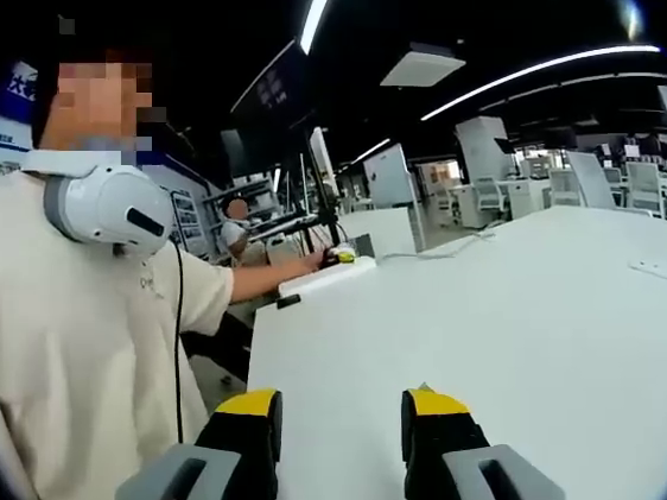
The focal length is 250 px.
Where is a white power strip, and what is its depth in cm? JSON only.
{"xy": [340, 272], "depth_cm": 55.2}
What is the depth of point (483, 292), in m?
0.314
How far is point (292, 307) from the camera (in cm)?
46.2
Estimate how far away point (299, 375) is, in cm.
25.3
